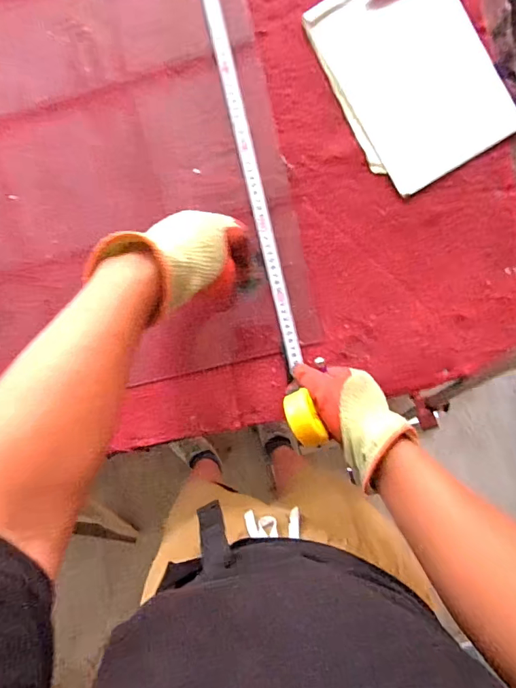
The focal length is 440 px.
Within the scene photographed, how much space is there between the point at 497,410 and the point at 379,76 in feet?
3.998

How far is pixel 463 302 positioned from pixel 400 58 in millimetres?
324

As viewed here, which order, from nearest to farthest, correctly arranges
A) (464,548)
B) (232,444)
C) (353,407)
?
(464,548), (353,407), (232,444)

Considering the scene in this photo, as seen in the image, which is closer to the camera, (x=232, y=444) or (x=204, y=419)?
(x=204, y=419)

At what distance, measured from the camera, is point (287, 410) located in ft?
1.701

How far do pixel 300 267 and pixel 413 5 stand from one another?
35.3 centimetres

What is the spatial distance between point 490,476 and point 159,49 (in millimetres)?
1480

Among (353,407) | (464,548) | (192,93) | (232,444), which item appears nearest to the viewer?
(464,548)

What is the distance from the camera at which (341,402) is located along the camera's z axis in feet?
1.685

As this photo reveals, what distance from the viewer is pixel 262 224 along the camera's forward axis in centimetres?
59.9

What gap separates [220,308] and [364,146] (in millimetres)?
283

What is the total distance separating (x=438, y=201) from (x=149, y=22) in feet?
1.461

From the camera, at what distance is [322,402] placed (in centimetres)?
52.2

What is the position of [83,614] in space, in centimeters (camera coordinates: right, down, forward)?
(-51.1, 79.0, 122.3)

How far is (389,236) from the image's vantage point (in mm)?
612

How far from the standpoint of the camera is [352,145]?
60.4 cm

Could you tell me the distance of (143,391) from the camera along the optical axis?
1.965 feet

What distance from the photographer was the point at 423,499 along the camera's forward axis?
445 millimetres

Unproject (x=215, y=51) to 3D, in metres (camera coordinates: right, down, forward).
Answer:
(-0.056, -0.377, 0.593)

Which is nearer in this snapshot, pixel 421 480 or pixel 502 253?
pixel 421 480

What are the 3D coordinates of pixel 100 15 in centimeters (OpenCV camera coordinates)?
(-20.7, -42.8, 59.5)

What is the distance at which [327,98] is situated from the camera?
0.604 metres
